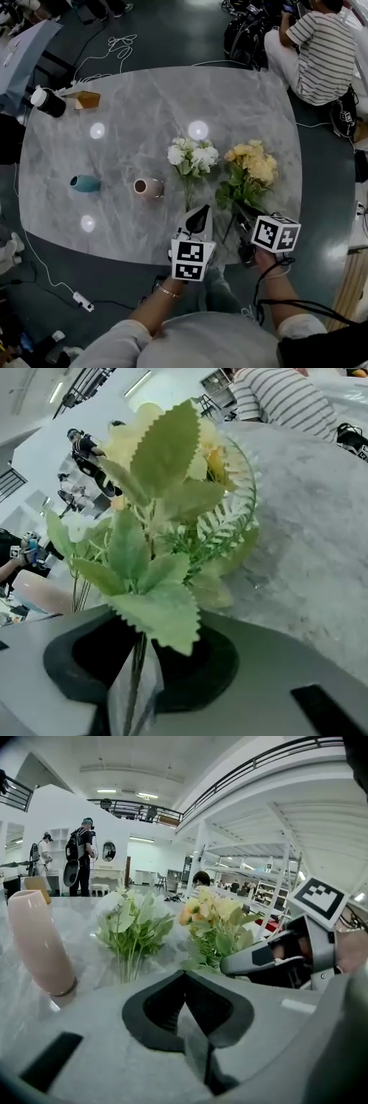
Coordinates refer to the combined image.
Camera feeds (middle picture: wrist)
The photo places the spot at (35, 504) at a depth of 2.94 m.
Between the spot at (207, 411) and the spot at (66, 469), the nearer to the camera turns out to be the spot at (66, 469).
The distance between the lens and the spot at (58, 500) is 3.11 m.
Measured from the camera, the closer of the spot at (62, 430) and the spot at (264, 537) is the spot at (264, 537).
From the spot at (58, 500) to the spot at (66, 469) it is 1.11 m.
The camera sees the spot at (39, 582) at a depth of 0.18 m.
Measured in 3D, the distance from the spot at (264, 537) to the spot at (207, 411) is 5.14 m.
